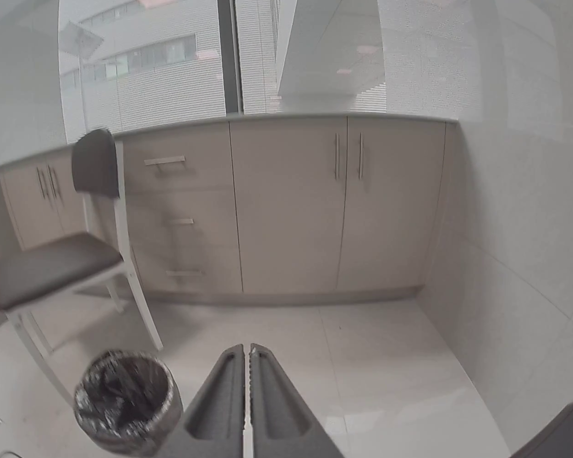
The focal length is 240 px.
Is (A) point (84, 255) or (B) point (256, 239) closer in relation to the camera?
(A) point (84, 255)

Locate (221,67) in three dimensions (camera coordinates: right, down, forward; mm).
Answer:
(-295, -804, 1001)

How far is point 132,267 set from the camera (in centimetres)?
60.9

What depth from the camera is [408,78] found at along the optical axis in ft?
3.160

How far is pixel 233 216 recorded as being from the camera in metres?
0.815

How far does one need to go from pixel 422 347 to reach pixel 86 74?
2.222m

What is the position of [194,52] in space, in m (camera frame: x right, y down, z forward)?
(-0.446, -0.931, 0.990)

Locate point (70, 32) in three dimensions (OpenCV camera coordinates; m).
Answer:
(-1.308, -1.280, 0.809)

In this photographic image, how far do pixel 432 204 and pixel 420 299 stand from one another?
0.450 meters

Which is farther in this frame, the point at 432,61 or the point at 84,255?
the point at 432,61

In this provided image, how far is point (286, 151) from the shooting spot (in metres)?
0.743

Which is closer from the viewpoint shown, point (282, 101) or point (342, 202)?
point (342, 202)

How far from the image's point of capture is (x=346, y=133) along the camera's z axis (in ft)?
2.408

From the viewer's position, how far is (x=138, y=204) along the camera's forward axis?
769mm

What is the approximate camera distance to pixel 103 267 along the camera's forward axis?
0.518m

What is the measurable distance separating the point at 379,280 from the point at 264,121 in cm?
75.8

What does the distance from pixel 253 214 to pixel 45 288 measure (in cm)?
66.2

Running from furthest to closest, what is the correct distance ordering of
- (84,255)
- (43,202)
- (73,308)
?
(73,308), (43,202), (84,255)

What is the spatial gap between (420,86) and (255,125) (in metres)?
0.783

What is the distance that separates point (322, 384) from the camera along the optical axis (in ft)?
2.254

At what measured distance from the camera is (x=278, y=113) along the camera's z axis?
69.2 centimetres

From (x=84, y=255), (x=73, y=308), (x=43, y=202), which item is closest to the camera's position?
(x=84, y=255)

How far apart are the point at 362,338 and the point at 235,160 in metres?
0.802
